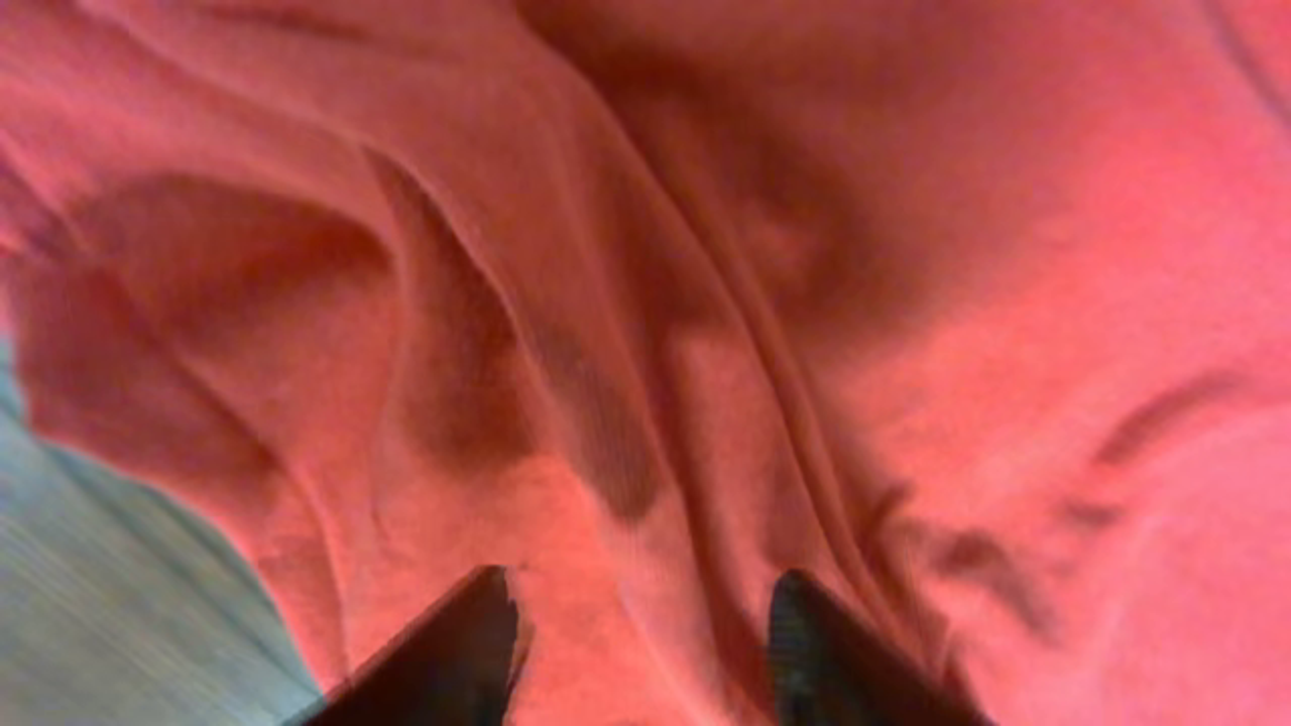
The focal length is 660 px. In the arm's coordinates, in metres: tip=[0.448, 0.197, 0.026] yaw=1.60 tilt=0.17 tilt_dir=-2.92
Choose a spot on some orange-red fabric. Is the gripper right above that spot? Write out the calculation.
Orange-red fabric: pixel (652, 301)
Going straight down, the gripper lands at: (644, 511)
Error right in the image ≈ 0.001 m
Error up in the image ≈ 0.039 m
Image right, in the arm's axes = (cos(yaw), sin(yaw)) = (cos(1.60), sin(1.60)) = (-0.029, 1.000)
Image up, in the arm's axes = (-sin(yaw), cos(yaw)) = (-1.000, -0.029)
Move = error right × image right + error up × image up = 0.001 × (-0.029, 1.000) + 0.039 × (-1.000, -0.029) = (-0.039, 0.000) m
Goal = tip + move = (0.448, 0.197) + (-0.039, 0.000) = (0.409, 0.197) m
Length of the move = √((-0.039)² + 0.000²) = 0.039 m
Lined up (within 0.02 m)? 0.039 ≥ 0.02, so no
